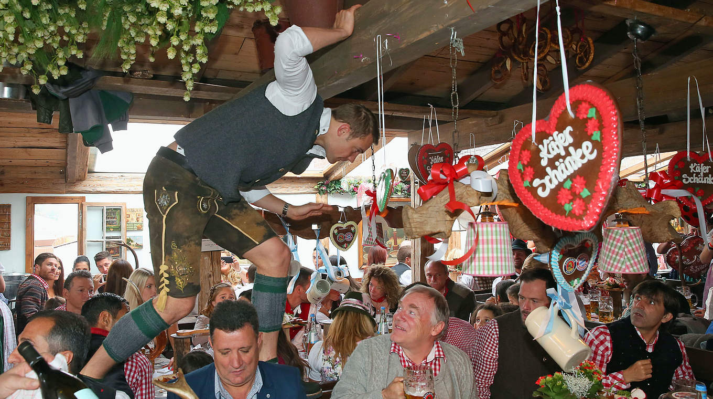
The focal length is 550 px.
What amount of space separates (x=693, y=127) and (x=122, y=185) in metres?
7.52

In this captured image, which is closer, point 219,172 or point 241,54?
point 219,172

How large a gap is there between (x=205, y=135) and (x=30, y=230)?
770 centimetres

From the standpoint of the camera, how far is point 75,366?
6.19ft

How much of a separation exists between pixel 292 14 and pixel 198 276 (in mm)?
1179

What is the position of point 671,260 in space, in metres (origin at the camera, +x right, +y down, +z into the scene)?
(3.65, 0.70, 6.37)

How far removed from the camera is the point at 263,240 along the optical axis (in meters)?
2.08

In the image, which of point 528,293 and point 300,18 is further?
point 528,293

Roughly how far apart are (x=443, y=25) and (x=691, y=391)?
185 centimetres

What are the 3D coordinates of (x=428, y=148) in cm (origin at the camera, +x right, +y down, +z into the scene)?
(45, -32, 349)

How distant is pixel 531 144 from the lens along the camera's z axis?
57.3 inches

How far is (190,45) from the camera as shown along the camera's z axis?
2100mm

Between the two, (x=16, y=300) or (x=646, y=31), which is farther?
(x=16, y=300)

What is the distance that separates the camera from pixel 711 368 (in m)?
3.08

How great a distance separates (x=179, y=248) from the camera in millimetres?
1951

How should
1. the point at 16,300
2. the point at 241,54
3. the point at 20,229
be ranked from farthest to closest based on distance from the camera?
1. the point at 20,229
2. the point at 16,300
3. the point at 241,54

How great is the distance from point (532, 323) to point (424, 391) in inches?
17.7

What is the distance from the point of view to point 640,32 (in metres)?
2.93

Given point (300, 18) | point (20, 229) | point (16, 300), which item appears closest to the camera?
point (300, 18)

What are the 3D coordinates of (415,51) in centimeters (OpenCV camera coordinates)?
(23, -57, 213)

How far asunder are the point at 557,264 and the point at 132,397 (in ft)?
5.69

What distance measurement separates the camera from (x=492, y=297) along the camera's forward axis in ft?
17.6

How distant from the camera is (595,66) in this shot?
15.5 ft
